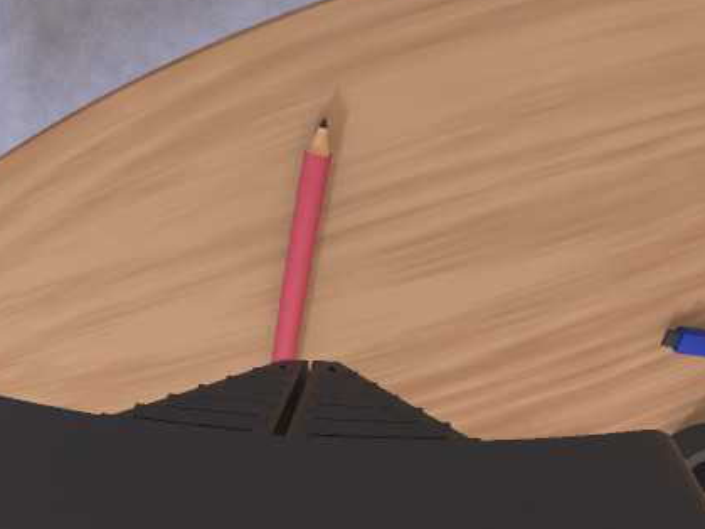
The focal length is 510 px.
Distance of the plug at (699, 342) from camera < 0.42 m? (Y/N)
Y
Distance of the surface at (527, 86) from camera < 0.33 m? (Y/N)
Y
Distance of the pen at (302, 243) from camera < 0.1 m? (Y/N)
N
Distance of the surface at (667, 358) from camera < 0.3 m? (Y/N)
Y
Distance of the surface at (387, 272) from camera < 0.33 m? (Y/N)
Y
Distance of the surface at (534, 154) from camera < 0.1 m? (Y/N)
N
